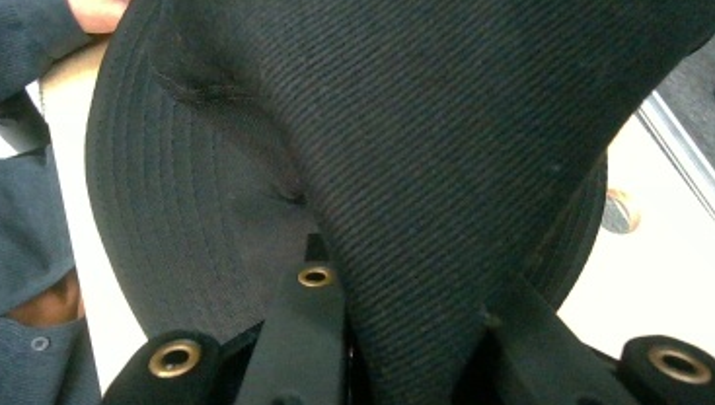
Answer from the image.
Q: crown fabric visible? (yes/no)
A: Yes
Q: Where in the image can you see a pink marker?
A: I can't spot any pink marker.
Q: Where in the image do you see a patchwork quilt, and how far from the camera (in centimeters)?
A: The camera can't see the patchwork quilt from here.
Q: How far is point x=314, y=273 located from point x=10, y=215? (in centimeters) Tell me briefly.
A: roughly 48.4 cm
